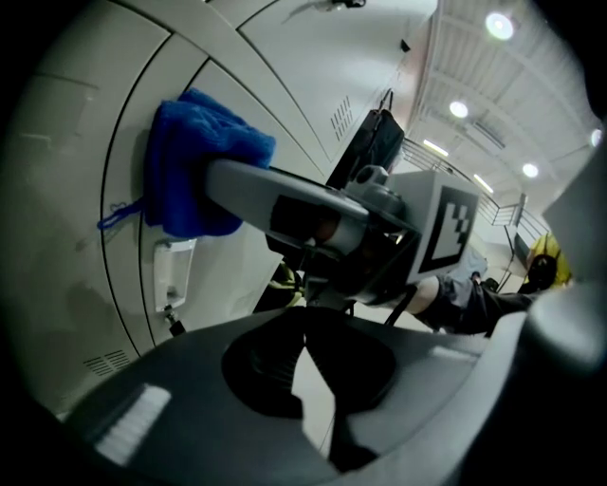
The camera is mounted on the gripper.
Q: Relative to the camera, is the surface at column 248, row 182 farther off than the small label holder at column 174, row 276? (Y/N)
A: N.
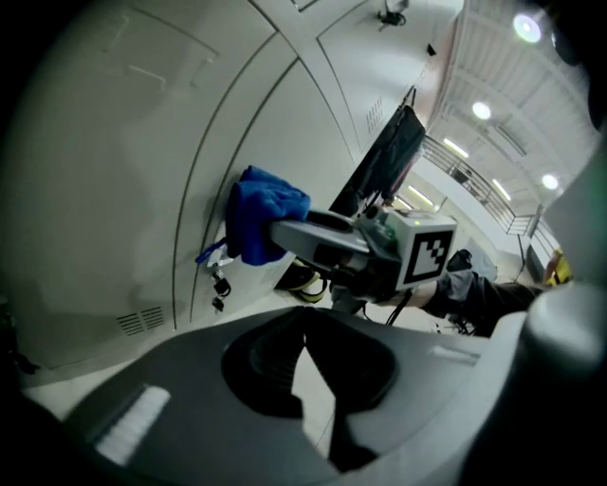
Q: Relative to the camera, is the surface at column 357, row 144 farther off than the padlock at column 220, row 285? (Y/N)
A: Y.
